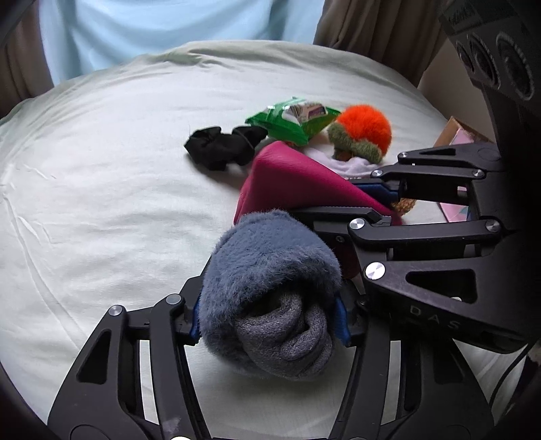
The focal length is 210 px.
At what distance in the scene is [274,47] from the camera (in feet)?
1.31

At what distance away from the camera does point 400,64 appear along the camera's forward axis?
0.57 meters

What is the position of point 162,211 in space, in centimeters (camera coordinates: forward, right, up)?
(15.9, -9.0, 0.1)

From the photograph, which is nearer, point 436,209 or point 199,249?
point 199,249

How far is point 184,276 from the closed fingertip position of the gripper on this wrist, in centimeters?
5.9

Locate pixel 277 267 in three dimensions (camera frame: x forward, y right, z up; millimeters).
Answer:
(67, 3, -18)

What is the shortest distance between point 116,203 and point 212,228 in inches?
3.87

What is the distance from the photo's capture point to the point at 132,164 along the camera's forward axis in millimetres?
183

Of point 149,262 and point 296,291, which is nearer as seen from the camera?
point 296,291

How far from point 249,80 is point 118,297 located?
0.39 meters

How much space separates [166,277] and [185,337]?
0.243 ft

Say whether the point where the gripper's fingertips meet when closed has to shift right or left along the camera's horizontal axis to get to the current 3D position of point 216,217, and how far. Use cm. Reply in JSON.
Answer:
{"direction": "left", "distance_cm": 4.2}

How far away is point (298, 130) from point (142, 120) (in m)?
0.21

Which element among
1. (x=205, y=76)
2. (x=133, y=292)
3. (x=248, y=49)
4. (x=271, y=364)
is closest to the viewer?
(x=271, y=364)

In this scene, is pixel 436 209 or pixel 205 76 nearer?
pixel 436 209

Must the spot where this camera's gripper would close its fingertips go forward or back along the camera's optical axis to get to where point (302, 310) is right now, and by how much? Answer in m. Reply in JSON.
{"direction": "back", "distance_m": 0.057}

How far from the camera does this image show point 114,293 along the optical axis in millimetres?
111

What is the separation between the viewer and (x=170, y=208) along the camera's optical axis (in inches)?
6.37

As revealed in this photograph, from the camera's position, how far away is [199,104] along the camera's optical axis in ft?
0.86

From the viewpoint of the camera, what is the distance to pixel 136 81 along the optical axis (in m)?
0.30

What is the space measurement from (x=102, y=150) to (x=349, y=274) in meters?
0.29

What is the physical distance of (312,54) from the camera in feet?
1.35

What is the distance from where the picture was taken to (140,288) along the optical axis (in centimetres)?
12.0

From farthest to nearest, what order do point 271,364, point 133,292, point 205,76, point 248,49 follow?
1. point 248,49
2. point 205,76
3. point 133,292
4. point 271,364

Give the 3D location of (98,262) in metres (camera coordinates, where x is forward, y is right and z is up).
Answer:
(0.120, -0.136, -0.040)

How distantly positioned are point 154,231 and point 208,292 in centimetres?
10.4

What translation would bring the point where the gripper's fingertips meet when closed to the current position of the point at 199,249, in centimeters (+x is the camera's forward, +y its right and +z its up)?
(1.5, -5.1, 0.7)
